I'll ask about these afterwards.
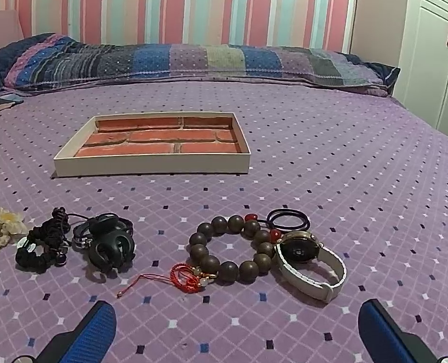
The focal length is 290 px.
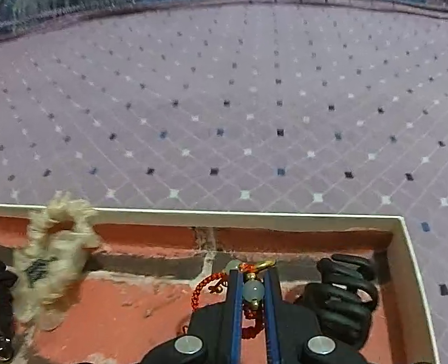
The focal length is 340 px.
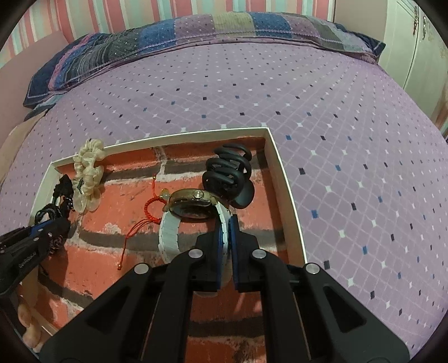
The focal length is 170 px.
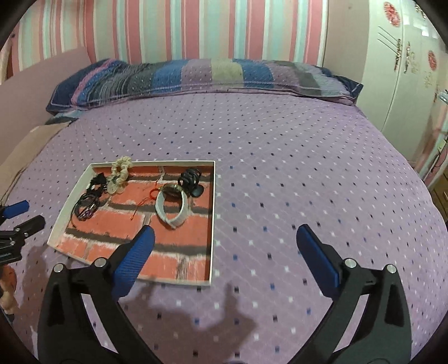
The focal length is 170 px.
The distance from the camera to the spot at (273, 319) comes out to 0.171 m.
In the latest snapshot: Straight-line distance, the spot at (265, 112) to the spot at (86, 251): 0.714 m.
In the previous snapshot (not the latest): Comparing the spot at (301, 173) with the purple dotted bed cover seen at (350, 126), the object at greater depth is the purple dotted bed cover seen at (350, 126).
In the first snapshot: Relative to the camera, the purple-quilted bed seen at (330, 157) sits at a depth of 0.577 m.
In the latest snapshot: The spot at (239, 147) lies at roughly 0.452 m from the camera.
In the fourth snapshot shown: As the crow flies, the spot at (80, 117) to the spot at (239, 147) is 0.964 m.
